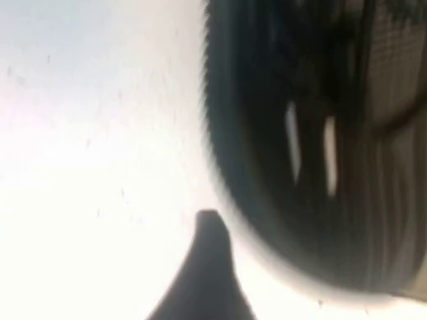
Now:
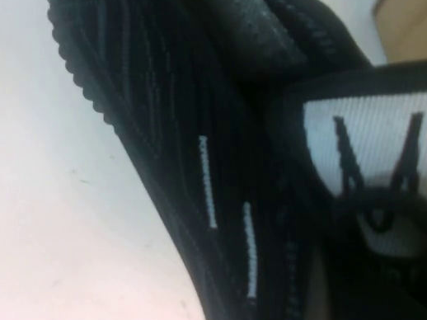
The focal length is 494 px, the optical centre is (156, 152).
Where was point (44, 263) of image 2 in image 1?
out of view
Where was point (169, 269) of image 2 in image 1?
[114, 162]
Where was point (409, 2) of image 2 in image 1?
out of view
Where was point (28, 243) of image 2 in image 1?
out of view
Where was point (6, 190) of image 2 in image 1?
out of view
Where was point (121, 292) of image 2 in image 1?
[71, 182]
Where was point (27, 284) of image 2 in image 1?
out of view
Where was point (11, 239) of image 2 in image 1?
out of view
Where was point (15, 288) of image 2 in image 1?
out of view
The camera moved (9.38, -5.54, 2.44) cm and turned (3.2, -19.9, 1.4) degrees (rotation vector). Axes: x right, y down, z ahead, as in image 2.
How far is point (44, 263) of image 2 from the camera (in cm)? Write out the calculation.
In image 1: out of view, so can't triangulate
Depth ≈ 36.6 cm
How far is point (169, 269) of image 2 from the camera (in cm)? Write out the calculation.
In image 1: (114, 162)
Lens distortion: small
With the camera's turn undone = (114, 162) rotated by (-3.2, 19.9, -1.4) degrees = (290, 190)
Shift in x = 290 − 169 = 121 px
Pixels from centre = 290 − 156 = 134 px
Depth = (focal length × move right − pixels from centre × move ahead) / shift = (494 × 9.38 − 134 × 2.44) / 121 = (4633.72 − 326.96) / 121 = 4306.76 / 121 = 35.6 cm
